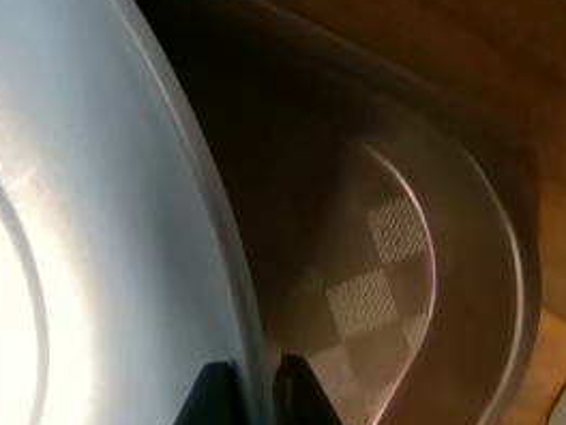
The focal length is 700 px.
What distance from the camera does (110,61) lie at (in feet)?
0.33

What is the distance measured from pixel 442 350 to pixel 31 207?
0.09m

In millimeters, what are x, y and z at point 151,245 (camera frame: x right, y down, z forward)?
(-21, 5, 111)

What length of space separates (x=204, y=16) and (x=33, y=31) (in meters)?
0.03

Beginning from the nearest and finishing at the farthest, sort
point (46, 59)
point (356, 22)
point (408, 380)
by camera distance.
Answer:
point (46, 59) → point (356, 22) → point (408, 380)

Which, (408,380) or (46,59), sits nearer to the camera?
(46,59)

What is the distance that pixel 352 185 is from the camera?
0.13 meters

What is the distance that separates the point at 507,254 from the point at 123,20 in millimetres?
88

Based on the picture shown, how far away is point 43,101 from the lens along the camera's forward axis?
0.11m

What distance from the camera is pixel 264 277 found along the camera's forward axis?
13.7cm

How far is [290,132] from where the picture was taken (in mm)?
129

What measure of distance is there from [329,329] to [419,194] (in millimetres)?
32

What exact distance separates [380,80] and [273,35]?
22 mm

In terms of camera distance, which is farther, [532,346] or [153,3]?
[532,346]

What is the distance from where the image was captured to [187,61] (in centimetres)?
12.2

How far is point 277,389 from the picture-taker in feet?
0.28

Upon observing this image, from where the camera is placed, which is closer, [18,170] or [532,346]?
[18,170]

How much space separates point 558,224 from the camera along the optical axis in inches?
5.65

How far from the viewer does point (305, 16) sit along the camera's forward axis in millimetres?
124

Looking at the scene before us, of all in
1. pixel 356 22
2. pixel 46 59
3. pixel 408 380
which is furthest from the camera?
pixel 408 380

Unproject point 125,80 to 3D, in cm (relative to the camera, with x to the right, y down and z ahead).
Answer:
(-2.4, -2.0, 10.2)

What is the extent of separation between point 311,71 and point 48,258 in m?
0.06

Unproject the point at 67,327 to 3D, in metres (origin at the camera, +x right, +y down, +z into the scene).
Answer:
(-0.039, 0.021, 0.124)
